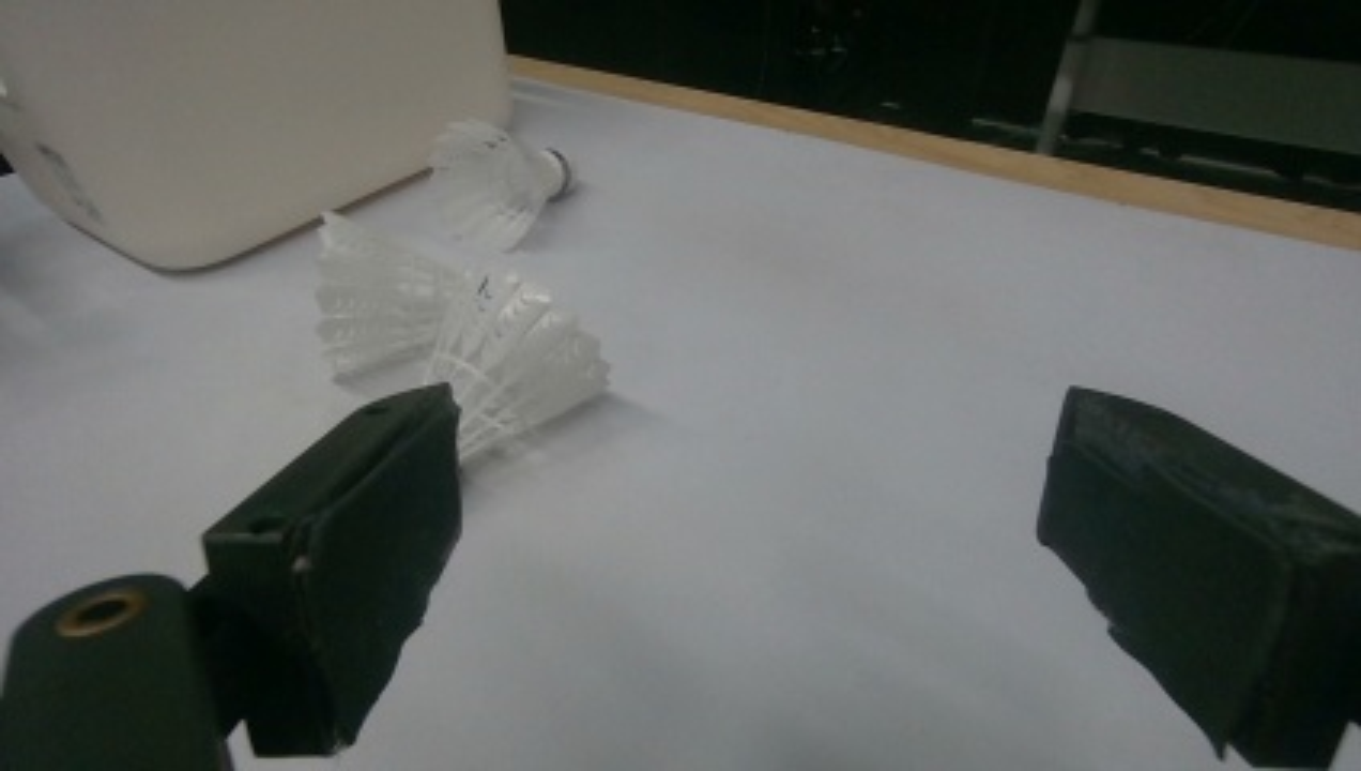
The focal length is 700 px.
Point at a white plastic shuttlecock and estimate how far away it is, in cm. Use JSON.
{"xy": [499, 178], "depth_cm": 36.8}
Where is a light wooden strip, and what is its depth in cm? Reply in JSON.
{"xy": [1311, 223], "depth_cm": 37.4}
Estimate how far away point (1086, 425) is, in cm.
8.0
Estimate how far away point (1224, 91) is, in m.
1.41
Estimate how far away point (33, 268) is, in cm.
35.9
